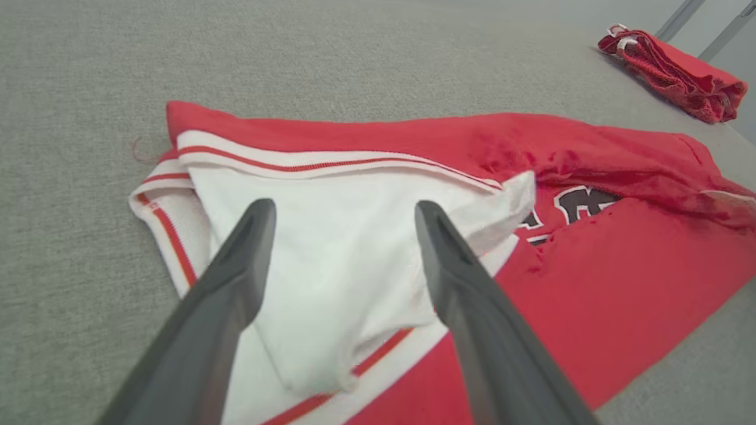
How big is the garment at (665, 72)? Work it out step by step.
Actual size ≈ 19.0 cm
Edges: (600, 40), (738, 108)
Size in pixels = √((738 - 600)² + (108 - 40)²) = 154 px
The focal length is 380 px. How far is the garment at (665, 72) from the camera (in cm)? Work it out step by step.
Depth = focal length · actual size / size in pixels = 380 · 19.0 / 154 = 46.9 cm
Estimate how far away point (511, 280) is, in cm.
18.5
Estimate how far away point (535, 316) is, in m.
0.18
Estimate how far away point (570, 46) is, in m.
0.48
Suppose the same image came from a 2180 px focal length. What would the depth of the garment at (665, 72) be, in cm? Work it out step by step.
Depth = focal length · actual size / size in pixels = 2180 · 19.0 / 154 = 269.0 cm
